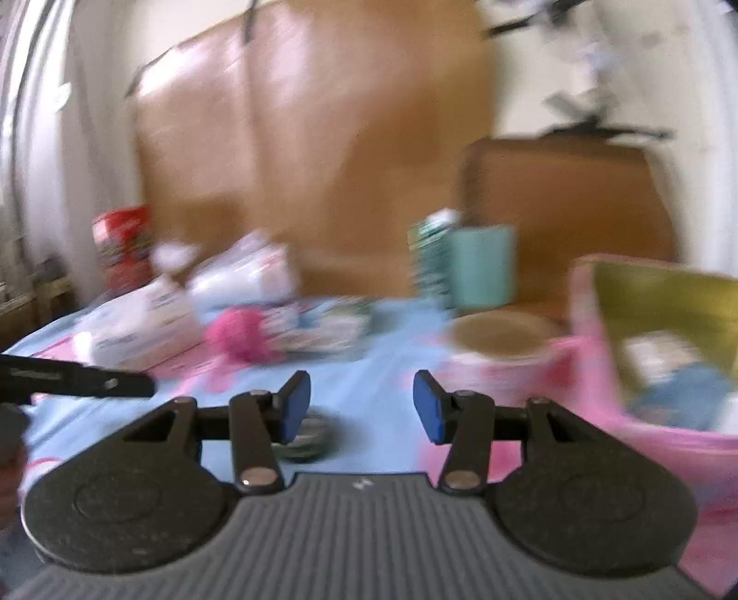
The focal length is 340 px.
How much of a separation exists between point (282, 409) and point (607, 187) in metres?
0.492

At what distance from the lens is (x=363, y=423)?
0.231 metres

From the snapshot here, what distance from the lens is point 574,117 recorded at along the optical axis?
1.228ft

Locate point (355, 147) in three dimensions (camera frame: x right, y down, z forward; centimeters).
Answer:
(-0.9, -22.2, 48.7)

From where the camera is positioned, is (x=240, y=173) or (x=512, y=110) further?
(x=240, y=173)

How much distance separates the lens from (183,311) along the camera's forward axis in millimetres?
363

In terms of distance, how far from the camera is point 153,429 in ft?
0.209

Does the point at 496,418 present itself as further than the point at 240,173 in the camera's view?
No

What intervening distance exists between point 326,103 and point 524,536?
1.821 ft

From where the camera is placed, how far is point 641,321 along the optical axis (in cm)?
30.4

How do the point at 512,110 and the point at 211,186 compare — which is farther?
the point at 211,186

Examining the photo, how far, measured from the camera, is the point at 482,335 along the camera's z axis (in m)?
0.236

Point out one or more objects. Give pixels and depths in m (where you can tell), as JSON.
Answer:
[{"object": "round pink-rimmed bowl", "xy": [501, 351], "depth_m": 0.210}, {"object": "pink box", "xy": [655, 351]}]

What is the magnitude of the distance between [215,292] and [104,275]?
0.256 metres

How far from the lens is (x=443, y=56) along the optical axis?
1.281ft

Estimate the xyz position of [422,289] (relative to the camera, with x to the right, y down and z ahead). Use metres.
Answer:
(0.081, -0.008, 0.453)

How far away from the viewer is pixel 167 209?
2.082 feet

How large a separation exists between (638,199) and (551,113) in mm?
176
